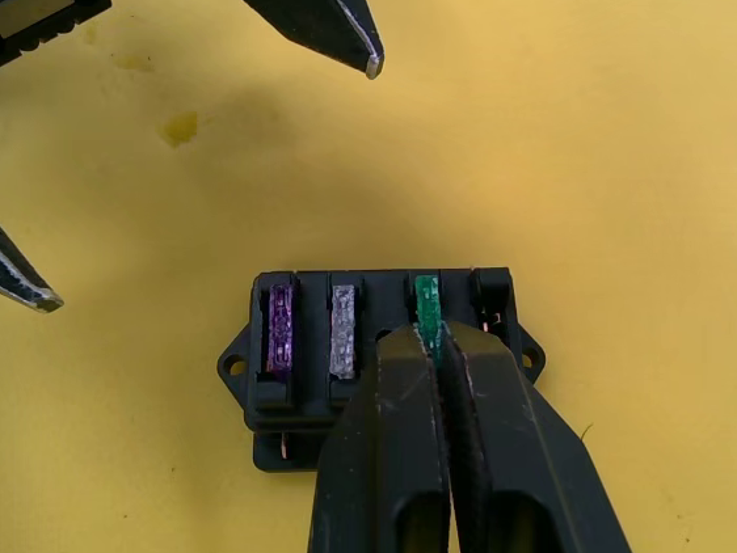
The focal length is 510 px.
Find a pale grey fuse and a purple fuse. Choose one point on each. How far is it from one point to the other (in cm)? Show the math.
Pale grey fuse: at (342, 320), depth: about 12.1 cm
Purple fuse: at (278, 353), depth: about 11.6 cm
Gap in the image plane: about 1.6 cm
Depth gap = 12.1 - 11.6 = 0.5 cm
Distance = sqrt(gap in the image plane^2 + depth gap^2) = sqrt(1.6^2 + 0.5^2) = 1.7 cm
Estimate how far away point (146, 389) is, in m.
0.132
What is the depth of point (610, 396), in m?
0.137
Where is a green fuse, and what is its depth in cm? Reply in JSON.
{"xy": [428, 294], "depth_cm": 10.9}
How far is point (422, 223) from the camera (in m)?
0.154
